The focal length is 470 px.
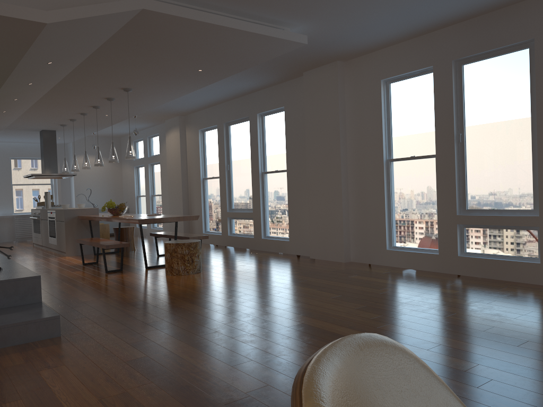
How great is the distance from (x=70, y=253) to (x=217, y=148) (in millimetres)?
3320

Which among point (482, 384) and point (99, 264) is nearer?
point (482, 384)

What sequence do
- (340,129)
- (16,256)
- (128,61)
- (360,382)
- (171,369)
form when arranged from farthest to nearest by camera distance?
(16,256) → (340,129) → (128,61) → (171,369) → (360,382)

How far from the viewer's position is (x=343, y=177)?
20.8 feet

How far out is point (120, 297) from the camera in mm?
4659

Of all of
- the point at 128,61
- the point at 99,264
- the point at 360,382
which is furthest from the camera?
the point at 99,264

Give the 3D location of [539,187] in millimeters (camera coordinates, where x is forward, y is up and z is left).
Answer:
(4433, 152, -2527)

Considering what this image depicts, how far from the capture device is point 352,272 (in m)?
5.57

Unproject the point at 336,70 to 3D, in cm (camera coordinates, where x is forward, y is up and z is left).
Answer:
(629, 178, -88)

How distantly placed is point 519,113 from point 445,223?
4.47ft

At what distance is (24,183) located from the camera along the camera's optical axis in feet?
40.6

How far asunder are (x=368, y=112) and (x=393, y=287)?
2.46 meters

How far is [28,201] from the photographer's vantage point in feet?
40.6

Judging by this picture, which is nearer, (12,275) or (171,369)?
(171,369)

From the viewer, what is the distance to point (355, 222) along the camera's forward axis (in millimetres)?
6305

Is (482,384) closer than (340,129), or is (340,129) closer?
(482,384)

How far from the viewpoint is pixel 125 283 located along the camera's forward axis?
541 centimetres

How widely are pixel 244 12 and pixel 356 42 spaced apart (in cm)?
163

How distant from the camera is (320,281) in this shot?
16.7 feet

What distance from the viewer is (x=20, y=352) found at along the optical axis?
305 cm

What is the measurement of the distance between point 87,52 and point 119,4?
1.31 m

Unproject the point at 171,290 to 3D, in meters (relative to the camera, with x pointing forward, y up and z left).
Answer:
(4.91, -0.90, 1.04)

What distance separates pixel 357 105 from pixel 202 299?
335 centimetres
